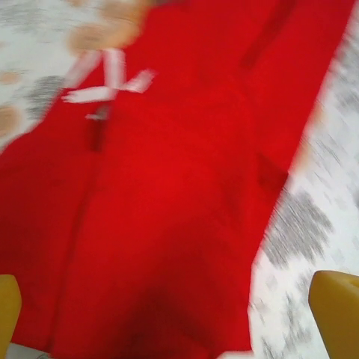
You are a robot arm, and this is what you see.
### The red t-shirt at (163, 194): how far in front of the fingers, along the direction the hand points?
9.7 centimetres

